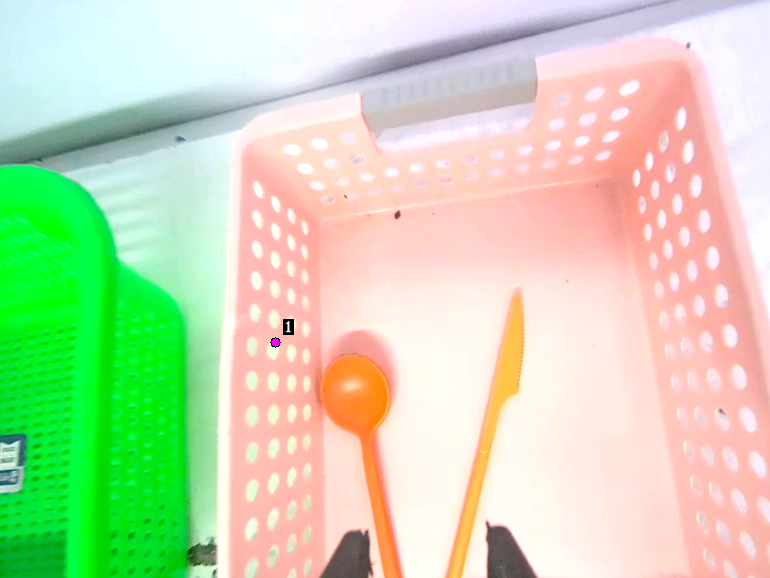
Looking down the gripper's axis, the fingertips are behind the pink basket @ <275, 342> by 12 cm.
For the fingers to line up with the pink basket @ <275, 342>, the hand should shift 7 cm left.
